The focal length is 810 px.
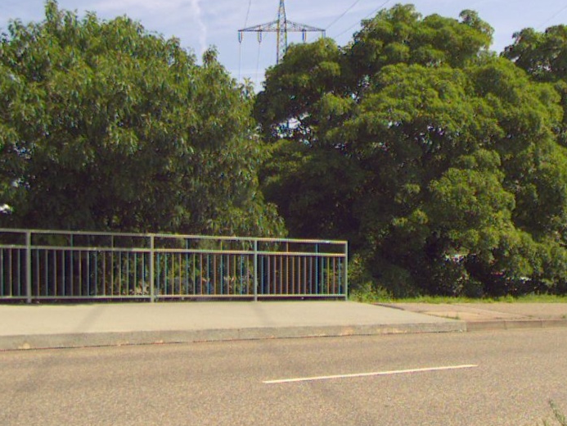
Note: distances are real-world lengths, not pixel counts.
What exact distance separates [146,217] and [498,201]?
487 inches

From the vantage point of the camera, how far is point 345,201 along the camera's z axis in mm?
30060

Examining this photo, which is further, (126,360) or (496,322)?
(496,322)

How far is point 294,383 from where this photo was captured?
8.59 m

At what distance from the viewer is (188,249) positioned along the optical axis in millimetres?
17644

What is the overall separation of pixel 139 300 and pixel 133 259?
1.52 metres

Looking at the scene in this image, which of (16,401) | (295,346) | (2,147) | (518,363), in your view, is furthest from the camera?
(2,147)

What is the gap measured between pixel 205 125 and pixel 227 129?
1.26 feet

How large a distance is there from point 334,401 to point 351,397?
12.8 inches

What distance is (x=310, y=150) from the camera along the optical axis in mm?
26253

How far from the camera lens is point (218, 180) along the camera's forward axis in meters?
16.0

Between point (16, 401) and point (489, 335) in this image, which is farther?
point (489, 335)

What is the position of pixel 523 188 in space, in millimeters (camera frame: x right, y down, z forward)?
(7682, -754, 26479)

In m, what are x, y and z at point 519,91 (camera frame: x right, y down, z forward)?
(7.47, -3.68, 26.37)

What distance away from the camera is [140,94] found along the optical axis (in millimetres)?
13947

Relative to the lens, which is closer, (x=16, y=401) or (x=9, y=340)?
(x=16, y=401)

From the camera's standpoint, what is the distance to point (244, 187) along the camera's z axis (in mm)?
15795

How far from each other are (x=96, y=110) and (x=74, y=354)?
14.9 ft

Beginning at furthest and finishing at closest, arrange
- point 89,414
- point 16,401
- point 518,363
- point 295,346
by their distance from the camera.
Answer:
point 295,346, point 518,363, point 16,401, point 89,414

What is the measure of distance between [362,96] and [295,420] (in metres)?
20.0

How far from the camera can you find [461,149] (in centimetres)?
2511

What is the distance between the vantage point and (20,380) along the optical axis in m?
8.55

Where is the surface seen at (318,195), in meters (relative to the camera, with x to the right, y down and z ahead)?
(1.06, -0.52, 25.03)
